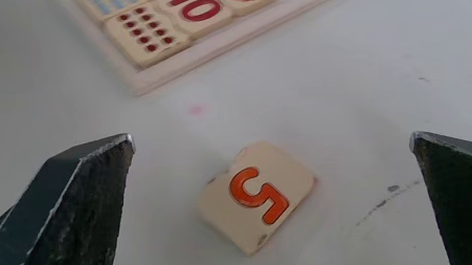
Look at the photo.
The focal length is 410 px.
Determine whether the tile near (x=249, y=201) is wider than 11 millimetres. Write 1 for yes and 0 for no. 1
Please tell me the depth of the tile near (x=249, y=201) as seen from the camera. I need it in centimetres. 13.9 centimetres
